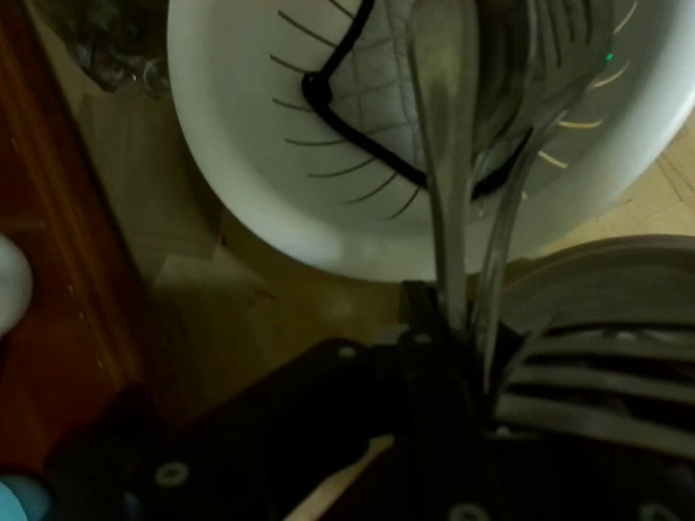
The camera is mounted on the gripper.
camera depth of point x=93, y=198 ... 14.1 inches
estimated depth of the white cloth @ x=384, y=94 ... 14.4 inches
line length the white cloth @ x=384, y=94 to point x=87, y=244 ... 8.6 inches
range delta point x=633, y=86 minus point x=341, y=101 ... -5.9 inches
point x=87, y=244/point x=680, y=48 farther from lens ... point x=87, y=244
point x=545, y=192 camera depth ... 8.9 inches
